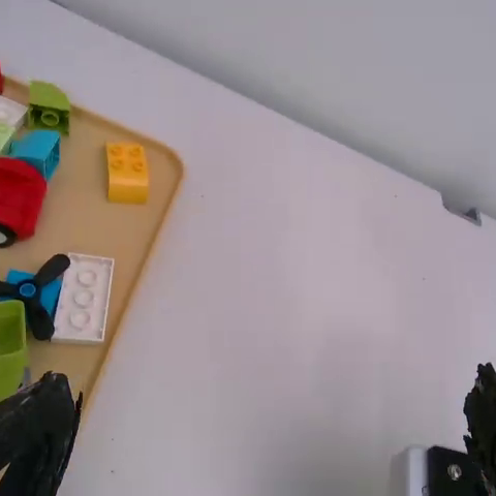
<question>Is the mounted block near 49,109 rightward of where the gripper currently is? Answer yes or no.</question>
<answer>No.</answer>
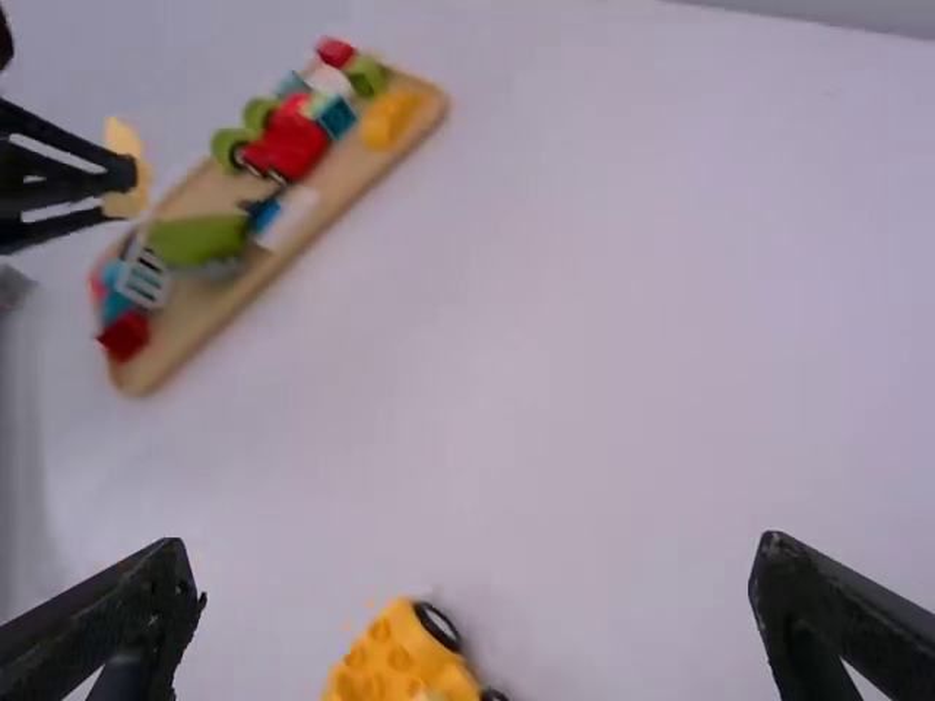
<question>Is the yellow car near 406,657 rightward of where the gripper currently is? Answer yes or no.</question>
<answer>No.</answer>
